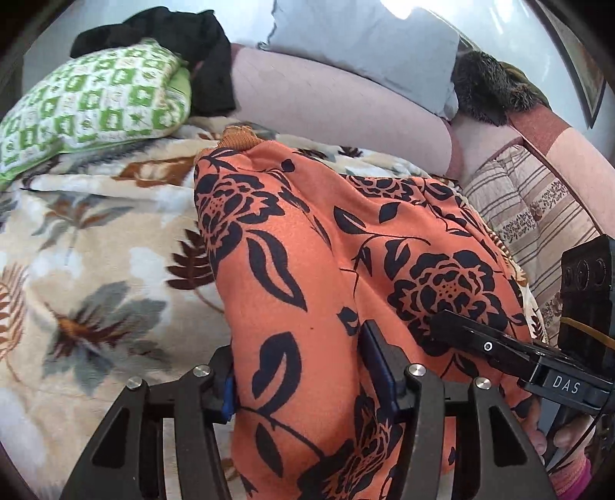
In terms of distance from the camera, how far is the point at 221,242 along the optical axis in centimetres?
10.9

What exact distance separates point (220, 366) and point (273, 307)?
1.31 inches

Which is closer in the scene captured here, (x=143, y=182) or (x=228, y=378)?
(x=228, y=378)

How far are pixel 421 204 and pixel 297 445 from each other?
189mm

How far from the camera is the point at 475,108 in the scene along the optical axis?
0.54m

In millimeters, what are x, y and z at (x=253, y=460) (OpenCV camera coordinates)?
(-20, 75, 66)

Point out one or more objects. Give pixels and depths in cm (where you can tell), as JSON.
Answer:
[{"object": "grey pillow", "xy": [368, 42]}, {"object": "leaf-patterned blanket", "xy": [96, 246]}, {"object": "black garment", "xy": [184, 34]}, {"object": "green-and-white pillow", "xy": [92, 100]}, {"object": "pink bolster", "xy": [338, 107], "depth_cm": 43.2}, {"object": "striped cushion", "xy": [538, 207]}]

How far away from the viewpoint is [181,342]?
177mm

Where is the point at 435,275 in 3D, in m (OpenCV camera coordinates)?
(0.082, 0.007, 0.135)

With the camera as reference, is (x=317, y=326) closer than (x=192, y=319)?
Yes

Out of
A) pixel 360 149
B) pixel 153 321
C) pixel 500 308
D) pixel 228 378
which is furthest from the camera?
pixel 360 149

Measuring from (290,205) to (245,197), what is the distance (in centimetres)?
2.6

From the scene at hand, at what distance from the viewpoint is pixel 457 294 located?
12.6 centimetres

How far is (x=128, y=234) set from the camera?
0.712 ft

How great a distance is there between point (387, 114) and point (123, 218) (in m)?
0.58

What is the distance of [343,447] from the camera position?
7.3 cm

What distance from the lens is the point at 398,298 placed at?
0.464 feet

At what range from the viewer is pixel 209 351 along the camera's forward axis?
182 mm
